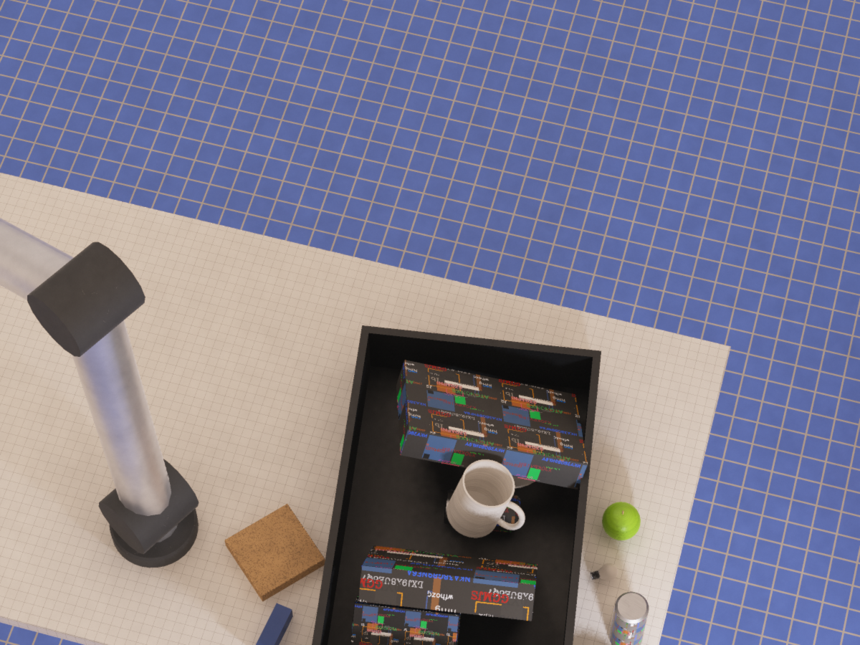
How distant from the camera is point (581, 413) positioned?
384.2 centimetres

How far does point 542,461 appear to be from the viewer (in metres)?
3.632

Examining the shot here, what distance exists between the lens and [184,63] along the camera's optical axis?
495.1 cm

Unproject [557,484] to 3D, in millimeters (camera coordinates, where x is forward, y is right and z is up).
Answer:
(3660, 206, -261)

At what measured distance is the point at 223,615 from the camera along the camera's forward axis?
144.42 inches

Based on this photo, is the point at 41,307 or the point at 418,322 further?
the point at 418,322

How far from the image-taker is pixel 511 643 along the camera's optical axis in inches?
143.35

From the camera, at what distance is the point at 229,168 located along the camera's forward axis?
15.807ft

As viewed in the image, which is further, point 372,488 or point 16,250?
point 372,488

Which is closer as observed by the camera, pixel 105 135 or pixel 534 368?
pixel 534 368

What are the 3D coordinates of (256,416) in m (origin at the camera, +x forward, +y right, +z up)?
(3.843, -0.293, -0.158)

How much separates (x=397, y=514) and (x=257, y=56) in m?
1.537

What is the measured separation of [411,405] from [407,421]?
4.0 centimetres

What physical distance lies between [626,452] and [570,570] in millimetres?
247

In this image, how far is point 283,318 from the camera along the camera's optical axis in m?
3.935

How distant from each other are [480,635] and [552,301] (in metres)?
1.162

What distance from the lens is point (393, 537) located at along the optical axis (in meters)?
3.731

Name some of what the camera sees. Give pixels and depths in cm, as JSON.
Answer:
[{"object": "can", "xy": [628, 619], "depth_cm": 352.1}]
